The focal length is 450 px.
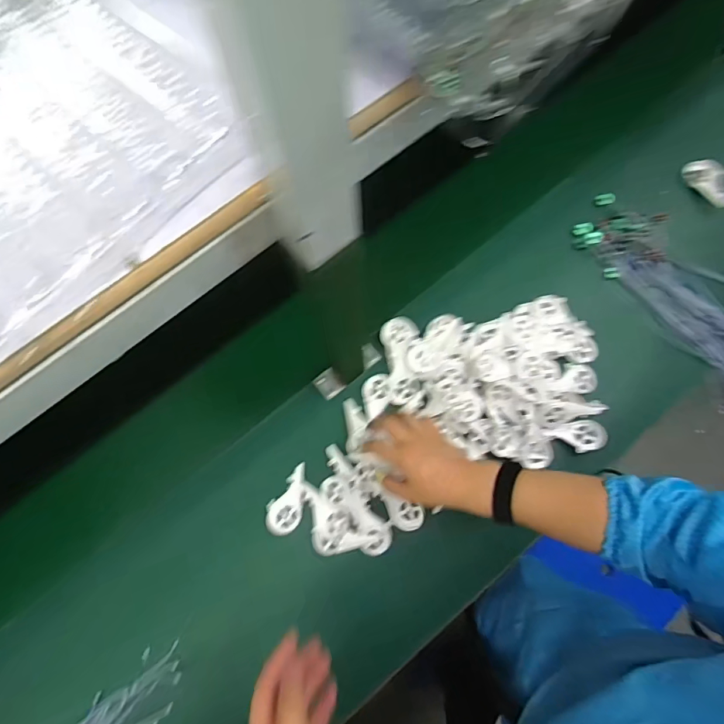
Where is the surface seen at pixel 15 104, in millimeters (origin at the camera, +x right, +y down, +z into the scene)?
(-222, -165, 285)

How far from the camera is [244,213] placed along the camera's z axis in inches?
10.81

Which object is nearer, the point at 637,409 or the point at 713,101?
the point at 637,409

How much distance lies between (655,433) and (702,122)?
822 millimetres

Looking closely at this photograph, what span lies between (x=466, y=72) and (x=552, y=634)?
22.75 inches

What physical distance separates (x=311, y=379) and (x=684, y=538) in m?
0.492

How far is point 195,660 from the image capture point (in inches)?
28.33

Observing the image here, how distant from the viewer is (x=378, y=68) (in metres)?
0.274

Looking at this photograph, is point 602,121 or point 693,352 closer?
point 693,352

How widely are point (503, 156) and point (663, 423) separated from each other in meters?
0.556

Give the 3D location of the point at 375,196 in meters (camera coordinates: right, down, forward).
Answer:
(0.025, -0.297, 0.798)

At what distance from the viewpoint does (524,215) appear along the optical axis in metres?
0.825

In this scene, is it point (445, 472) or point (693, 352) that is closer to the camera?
point (445, 472)

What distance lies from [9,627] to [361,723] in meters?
0.934

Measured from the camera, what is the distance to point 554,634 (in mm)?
520

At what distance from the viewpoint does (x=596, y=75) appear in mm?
752

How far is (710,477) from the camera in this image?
0.766 metres

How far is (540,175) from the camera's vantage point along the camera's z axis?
2.603ft

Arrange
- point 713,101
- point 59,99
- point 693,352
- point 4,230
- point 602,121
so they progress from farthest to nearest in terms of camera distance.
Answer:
point 713,101, point 602,121, point 693,352, point 59,99, point 4,230

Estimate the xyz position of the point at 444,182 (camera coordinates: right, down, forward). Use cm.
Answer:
(14.8, -32.1, 79.7)

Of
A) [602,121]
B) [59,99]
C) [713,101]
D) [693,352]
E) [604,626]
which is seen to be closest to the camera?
[59,99]

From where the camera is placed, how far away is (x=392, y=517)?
639 mm

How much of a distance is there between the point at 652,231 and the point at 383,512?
62.6cm
